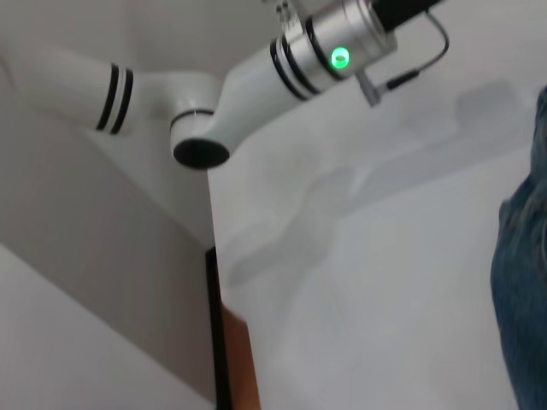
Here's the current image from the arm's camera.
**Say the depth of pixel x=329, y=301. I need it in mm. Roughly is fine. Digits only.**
425

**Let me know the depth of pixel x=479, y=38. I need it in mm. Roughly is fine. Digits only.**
593

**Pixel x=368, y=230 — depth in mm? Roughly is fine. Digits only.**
461

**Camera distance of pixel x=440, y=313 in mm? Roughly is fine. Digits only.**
353

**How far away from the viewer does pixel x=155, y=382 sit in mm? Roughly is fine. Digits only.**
1238

